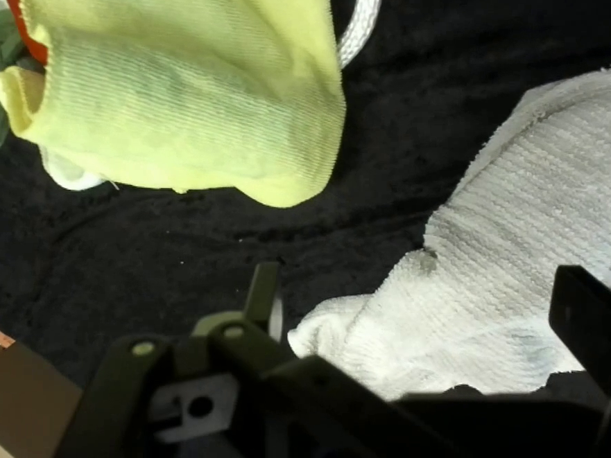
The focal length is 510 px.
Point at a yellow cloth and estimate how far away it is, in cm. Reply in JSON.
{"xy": [182, 111], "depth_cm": 22.1}
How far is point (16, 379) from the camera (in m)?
0.87
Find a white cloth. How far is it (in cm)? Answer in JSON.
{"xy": [500, 251], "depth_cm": 25.9}
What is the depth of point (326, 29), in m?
0.28
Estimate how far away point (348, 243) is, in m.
0.36
